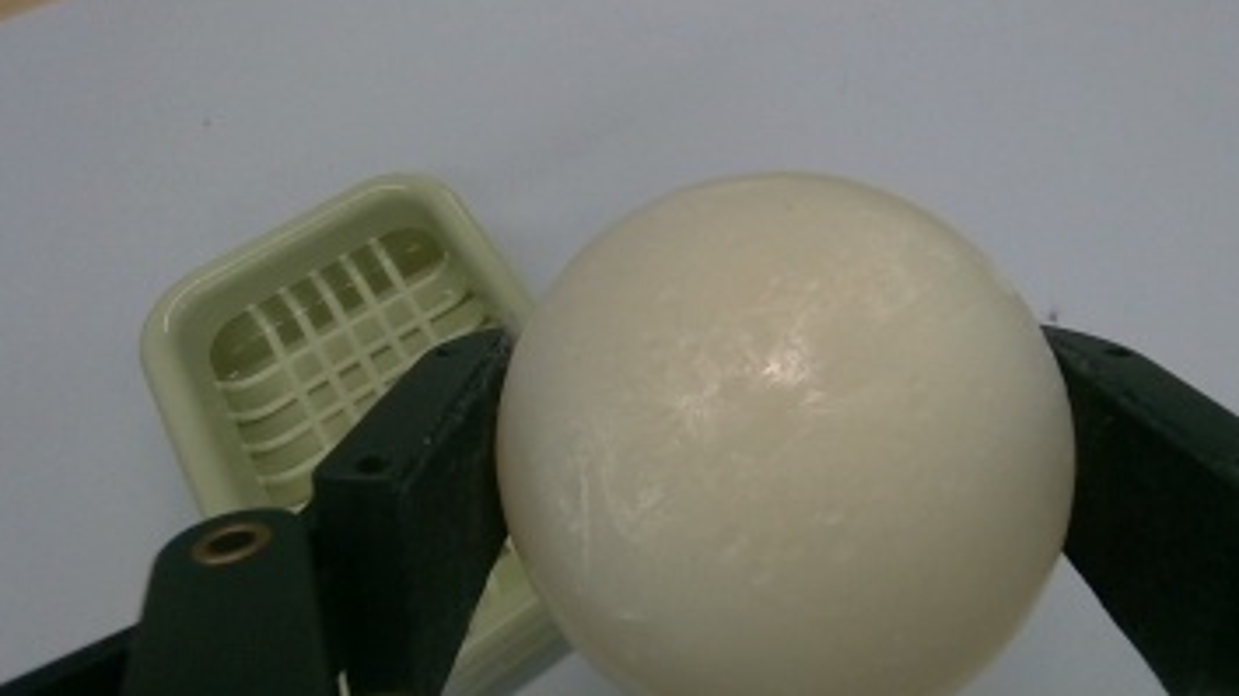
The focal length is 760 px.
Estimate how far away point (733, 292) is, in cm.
7.8
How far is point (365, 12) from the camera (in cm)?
27.4
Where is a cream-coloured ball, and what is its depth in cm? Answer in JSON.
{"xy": [785, 410], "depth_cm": 7.3}
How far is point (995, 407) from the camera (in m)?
0.076
